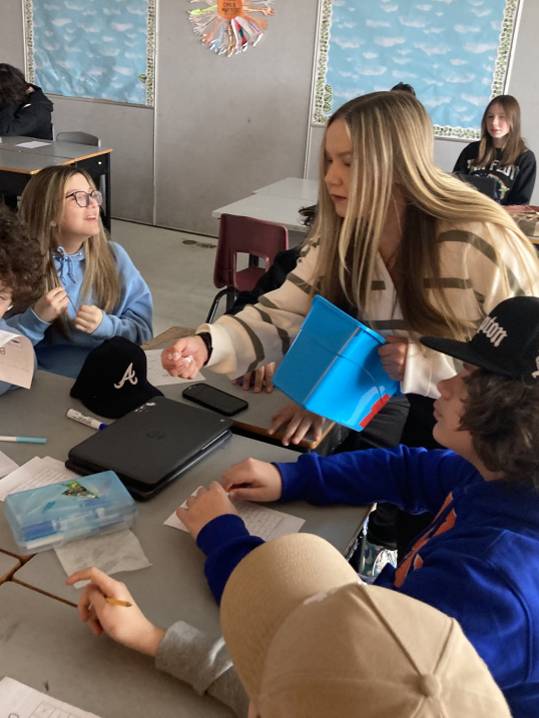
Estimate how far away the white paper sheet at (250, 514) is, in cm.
141.5
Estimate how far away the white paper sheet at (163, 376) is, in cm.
208.6
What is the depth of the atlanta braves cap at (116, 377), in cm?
185.0
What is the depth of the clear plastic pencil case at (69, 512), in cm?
133.3
